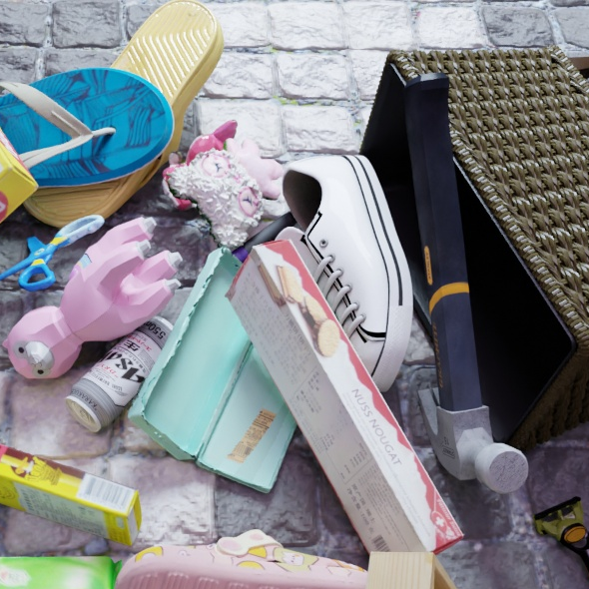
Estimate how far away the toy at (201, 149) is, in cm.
89.0
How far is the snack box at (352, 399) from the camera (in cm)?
71.7
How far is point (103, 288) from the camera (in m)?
0.745
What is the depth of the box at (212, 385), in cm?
77.8
